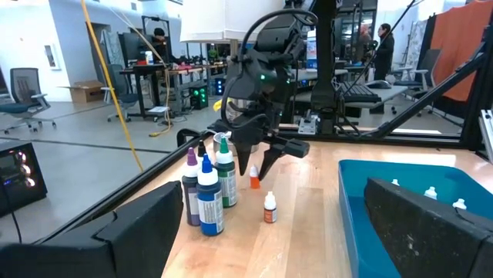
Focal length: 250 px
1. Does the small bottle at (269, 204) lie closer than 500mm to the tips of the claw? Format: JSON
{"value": true}
